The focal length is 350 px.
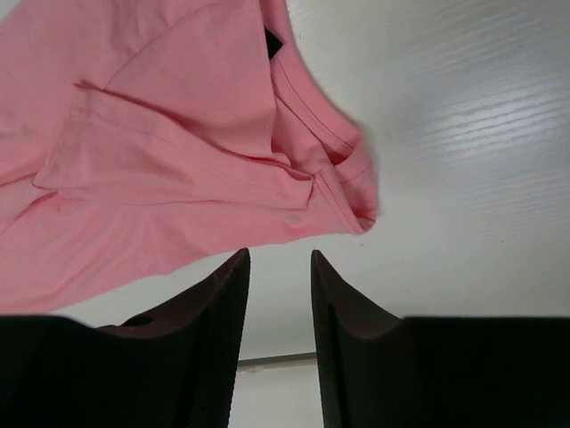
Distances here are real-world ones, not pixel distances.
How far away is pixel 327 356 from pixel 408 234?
0.638 ft

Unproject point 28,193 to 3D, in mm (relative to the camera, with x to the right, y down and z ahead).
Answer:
(-221, -15, 289)

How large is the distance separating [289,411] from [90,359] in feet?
1.41

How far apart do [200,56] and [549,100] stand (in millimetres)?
204

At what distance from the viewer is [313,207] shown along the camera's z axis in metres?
0.24

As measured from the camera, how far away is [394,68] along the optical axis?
7.81 inches

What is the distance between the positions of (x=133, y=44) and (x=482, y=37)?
0.20m

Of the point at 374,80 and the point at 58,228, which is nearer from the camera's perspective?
the point at 374,80

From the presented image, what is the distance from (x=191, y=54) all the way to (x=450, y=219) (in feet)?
0.67

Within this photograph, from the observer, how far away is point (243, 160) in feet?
0.74

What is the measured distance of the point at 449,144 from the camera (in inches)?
8.55

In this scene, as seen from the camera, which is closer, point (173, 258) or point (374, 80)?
point (374, 80)

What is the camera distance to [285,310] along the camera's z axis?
326 millimetres

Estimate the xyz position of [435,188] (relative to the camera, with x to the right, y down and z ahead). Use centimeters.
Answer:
(9.6, -1.5, 23.5)

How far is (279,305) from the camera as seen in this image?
1.059 ft

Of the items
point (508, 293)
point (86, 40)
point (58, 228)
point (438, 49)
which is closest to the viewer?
point (438, 49)

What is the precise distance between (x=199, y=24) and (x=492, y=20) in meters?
0.16

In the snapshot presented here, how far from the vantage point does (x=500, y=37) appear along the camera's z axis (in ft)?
0.60

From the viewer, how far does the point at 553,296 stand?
269 millimetres

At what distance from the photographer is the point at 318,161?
226mm

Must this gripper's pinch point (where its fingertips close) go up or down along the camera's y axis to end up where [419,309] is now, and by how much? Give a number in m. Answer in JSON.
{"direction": "down", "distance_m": 0.065}

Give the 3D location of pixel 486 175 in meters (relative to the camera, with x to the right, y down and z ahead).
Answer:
(0.125, -0.023, 0.224)

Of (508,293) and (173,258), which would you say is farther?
(173,258)

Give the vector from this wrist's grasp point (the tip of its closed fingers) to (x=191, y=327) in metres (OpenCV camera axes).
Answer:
(-0.015, 0.005, -0.078)

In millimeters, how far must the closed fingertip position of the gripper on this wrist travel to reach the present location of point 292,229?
122

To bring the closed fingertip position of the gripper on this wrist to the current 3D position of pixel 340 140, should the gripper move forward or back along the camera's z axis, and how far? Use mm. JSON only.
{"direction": "forward", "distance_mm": 75}

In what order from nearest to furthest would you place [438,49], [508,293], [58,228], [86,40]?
1. [438,49]
2. [86,40]
3. [508,293]
4. [58,228]
